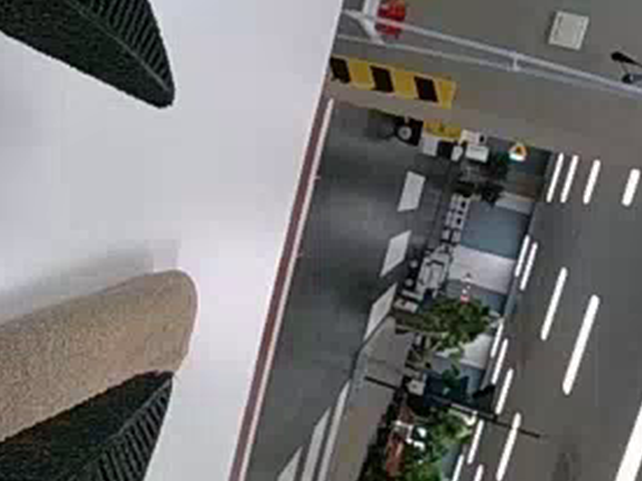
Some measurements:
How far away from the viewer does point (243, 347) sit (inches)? 23.1
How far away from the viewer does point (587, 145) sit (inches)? 82.5
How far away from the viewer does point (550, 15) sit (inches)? 71.9
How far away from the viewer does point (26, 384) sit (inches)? 10.6
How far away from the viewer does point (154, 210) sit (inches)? 14.6
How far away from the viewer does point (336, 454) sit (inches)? 264.6
